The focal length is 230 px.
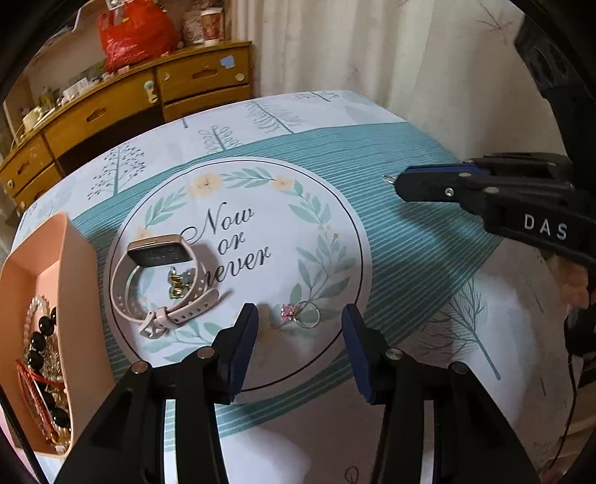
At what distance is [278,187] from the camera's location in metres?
0.19

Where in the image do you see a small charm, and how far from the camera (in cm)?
[179, 285], 11.9 cm

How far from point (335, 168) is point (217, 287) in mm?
152

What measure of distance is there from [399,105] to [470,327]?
379 mm

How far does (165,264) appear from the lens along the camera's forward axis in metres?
0.14

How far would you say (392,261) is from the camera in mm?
153

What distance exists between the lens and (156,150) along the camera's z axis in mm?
217

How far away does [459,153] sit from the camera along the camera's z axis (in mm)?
255

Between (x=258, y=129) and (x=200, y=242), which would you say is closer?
(x=200, y=242)

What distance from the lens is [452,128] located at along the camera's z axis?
0.24 m

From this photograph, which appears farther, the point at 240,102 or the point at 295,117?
the point at 240,102

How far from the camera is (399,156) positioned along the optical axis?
0.23 metres

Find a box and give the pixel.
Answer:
(80, 290)

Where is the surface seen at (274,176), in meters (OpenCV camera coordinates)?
(-0.019, -0.067, 0.193)

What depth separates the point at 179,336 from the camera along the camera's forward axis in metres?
0.12

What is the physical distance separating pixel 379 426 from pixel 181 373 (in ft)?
0.35

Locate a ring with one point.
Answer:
[302, 315]

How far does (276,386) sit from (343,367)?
1.50 inches

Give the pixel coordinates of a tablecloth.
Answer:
[410, 223]

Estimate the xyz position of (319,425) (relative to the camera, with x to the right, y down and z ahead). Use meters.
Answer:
(0.012, 0.091, 0.096)

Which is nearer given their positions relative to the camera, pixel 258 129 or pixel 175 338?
pixel 175 338
